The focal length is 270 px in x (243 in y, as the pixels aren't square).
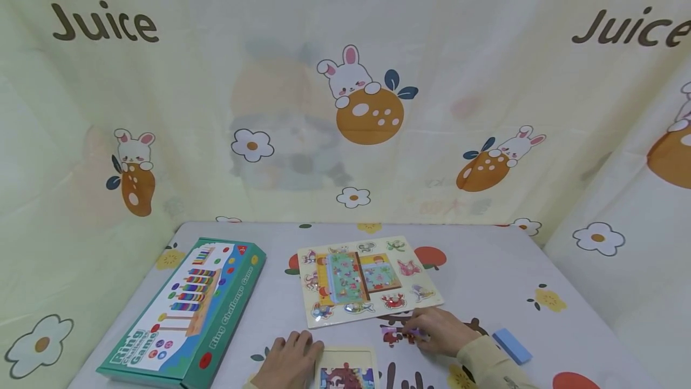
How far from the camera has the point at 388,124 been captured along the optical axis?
1.769 feet

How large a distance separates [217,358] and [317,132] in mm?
503

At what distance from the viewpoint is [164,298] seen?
518 mm

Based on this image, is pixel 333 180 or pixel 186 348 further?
pixel 333 180

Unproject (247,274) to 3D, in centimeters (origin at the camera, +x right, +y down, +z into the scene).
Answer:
(-19.1, 19.5, 58.5)

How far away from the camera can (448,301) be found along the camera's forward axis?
1.905 feet

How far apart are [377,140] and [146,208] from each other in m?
0.549

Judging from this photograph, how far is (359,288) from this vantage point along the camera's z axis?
0.597m

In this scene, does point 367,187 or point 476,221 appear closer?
point 367,187

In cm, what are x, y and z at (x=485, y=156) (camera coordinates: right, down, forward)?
(36.0, -10.2, 63.3)

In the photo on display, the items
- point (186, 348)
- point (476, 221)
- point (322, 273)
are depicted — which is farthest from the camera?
point (476, 221)

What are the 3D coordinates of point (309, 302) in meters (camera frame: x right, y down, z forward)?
(-0.052, 0.256, 0.565)

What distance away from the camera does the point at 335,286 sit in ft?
1.959

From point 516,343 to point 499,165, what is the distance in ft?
1.394

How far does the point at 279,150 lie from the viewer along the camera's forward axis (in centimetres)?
59.4

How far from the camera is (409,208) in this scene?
0.744 metres

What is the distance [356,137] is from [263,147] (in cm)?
20.5

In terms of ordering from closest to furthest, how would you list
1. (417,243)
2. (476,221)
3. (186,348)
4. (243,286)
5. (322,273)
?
(186,348) → (243,286) → (322,273) → (417,243) → (476,221)

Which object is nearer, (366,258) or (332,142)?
(332,142)

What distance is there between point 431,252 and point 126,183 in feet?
2.387

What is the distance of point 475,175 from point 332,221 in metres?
0.406

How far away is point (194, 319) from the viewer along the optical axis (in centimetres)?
48.2

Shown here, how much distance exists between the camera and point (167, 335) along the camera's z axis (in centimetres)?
45.7
